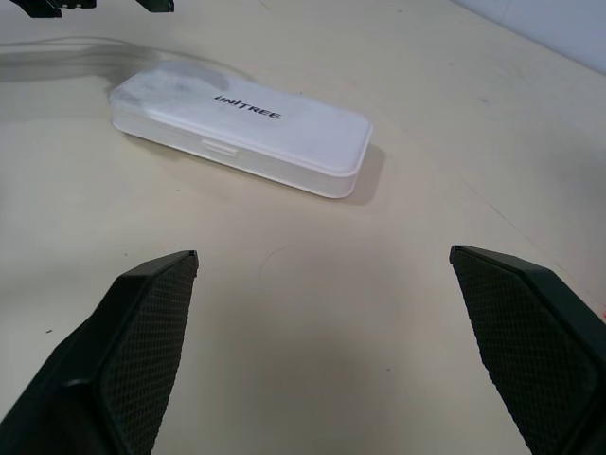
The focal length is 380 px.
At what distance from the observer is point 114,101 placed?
25.5cm

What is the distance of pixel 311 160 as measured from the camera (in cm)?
23.9

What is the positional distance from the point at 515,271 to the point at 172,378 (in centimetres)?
7.6

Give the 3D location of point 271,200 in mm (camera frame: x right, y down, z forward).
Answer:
(-19, -19, 264)

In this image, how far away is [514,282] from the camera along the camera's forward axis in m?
0.07

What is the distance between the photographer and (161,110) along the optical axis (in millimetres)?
251

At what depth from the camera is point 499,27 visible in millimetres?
596

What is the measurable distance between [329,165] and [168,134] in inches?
4.42

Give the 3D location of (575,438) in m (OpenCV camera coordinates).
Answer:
(0.048, 0.036, 0.064)

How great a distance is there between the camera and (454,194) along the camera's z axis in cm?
30.2

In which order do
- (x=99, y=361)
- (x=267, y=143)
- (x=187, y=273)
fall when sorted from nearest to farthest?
(x=99, y=361)
(x=187, y=273)
(x=267, y=143)

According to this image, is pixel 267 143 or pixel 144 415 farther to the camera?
pixel 267 143

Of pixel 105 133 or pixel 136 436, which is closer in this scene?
pixel 136 436

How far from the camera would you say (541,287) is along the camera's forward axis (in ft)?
0.23

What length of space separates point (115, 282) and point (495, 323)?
0.263 ft

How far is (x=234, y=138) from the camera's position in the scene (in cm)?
24.3

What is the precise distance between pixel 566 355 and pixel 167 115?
0.25 meters

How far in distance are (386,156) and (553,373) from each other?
27.3cm

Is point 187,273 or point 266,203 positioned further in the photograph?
point 266,203

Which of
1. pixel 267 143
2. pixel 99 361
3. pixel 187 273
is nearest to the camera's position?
pixel 99 361

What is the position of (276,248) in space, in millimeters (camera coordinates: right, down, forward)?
(-13, 14, 236)

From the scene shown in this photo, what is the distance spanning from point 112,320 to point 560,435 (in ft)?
0.26

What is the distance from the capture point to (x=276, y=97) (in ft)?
0.93
